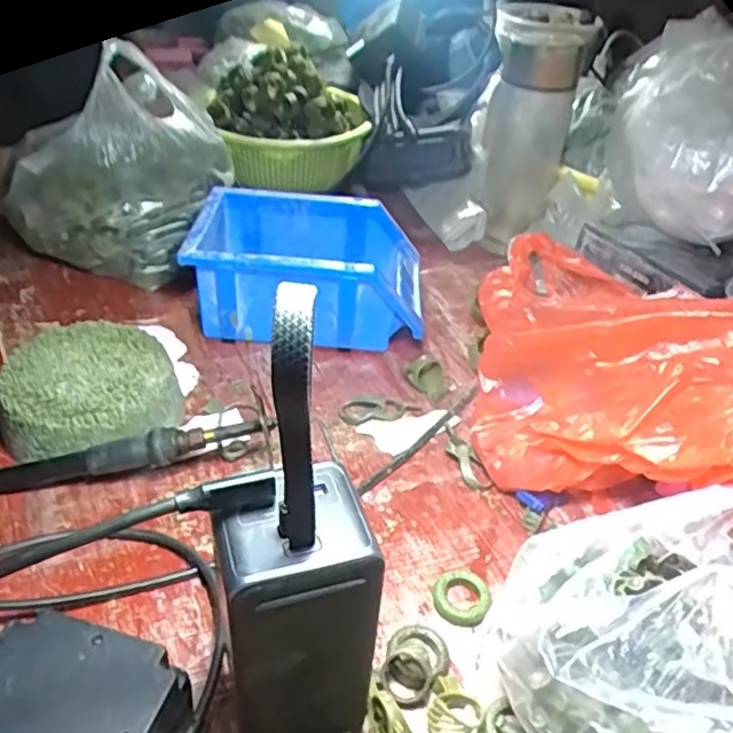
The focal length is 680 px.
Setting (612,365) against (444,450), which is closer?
(612,365)

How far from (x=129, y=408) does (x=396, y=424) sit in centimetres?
17.8

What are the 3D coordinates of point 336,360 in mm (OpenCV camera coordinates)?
(-24, -5, 541)

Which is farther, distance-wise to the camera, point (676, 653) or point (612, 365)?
point (612, 365)

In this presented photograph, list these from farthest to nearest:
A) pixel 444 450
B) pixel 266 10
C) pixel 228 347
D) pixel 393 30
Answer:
1. pixel 266 10
2. pixel 393 30
3. pixel 228 347
4. pixel 444 450

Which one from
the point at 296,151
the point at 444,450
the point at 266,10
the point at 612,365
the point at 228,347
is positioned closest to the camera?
the point at 612,365

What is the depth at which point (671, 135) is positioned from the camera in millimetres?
469

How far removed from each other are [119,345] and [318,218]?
0.232 meters

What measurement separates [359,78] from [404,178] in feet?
0.583

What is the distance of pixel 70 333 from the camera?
0.457 m

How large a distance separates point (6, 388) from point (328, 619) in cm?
28.8

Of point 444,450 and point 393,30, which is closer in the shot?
point 444,450

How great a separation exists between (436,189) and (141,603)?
22.30 inches

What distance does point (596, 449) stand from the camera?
15.22 inches

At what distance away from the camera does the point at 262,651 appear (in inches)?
9.29

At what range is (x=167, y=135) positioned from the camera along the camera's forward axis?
0.561 m

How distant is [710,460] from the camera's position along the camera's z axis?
0.322m

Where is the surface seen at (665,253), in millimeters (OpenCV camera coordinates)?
(232, -87, 525)

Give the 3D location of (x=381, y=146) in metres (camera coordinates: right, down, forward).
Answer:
(0.017, -0.241, 0.742)

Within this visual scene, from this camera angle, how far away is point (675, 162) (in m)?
0.469

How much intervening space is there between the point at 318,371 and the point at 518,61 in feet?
1.134

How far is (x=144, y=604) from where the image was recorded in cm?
35.4

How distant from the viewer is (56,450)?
15.94 inches
